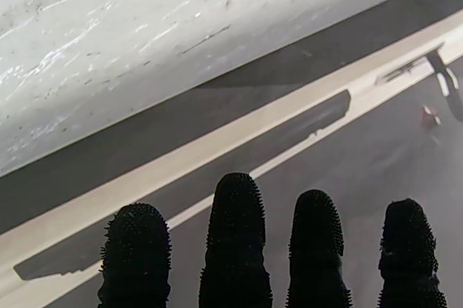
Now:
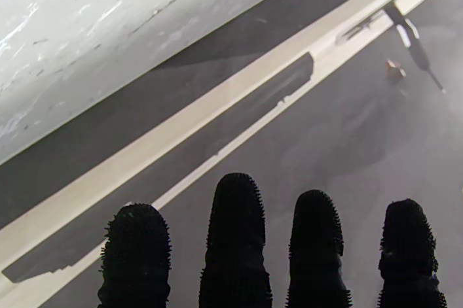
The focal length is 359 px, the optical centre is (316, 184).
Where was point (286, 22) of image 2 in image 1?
[329, 57]
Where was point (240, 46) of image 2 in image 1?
[281, 75]
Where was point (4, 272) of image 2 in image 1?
[16, 268]
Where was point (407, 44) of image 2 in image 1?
[445, 93]
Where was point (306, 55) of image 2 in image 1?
[344, 92]
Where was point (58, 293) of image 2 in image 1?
[65, 296]
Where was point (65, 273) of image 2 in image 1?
[75, 277]
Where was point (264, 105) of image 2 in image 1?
[296, 135]
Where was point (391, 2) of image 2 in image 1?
[435, 51]
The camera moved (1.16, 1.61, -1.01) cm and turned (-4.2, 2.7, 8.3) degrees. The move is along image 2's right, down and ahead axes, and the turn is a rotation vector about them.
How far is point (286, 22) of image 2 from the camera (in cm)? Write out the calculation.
In image 1: (329, 57)
Lens distortion: small
Corrected for the turn = (329, 57) rotated by (4.2, -2.7, -8.3) degrees = (291, 27)
Parallax in x = 291 - 286 = 5 px, too small to triangulate
Estimated depth ~ 71.1 cm
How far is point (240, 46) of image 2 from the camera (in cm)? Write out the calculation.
In image 1: (281, 75)
Lens distortion: small
Corrected for the turn = (281, 75) rotated by (4.2, -2.7, -8.3) degrees = (245, 52)
Parallax in y = 52 - 46 = 6 px, too small to triangulate
Estimated depth ~ 65.2 cm
